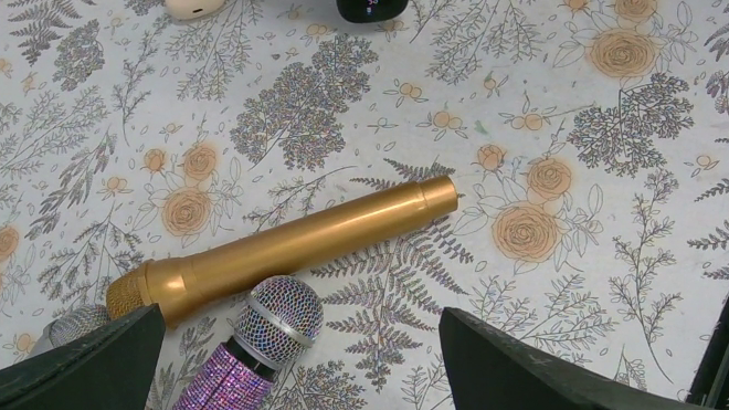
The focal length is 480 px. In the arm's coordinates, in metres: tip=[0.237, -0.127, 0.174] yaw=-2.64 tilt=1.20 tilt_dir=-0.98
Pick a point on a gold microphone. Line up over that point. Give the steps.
Gold microphone: pixel (178, 284)
Where the gripper would land: (358, 368)
Error right in the picture ≈ -0.107 m
Error up in the picture ≈ 0.050 m
Picture right, in the arm's axes = (cos(yaw), sin(yaw)) = (cos(-2.64), sin(-2.64)) = (-0.877, -0.481)
Picture up, in the arm's axes = (-sin(yaw), cos(yaw)) = (0.481, -0.877)
Move = error right × picture right + error up × picture up = -0.107 × (-0.877, -0.481) + 0.050 × (0.481, -0.877) = (0.118, 0.008) m
Goal = tip + move = (0.237, -0.127) + (0.118, 0.008) = (0.355, -0.119) m
Length of the move = √(0.118² + 0.008²) = 0.118 m
Already lined up (within 0.02 m)? 0.118 ≥ 0.02, so no
